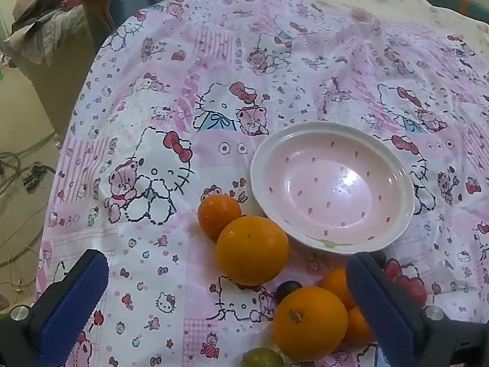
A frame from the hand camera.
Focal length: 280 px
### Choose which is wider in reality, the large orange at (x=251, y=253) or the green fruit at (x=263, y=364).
The large orange

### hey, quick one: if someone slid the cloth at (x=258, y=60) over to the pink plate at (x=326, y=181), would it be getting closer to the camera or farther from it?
Closer

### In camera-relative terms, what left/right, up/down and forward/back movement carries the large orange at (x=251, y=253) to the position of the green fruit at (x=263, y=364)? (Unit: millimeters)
8 millimetres right / 79 millimetres down / 49 millimetres back

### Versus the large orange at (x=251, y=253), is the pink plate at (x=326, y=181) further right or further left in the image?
Right

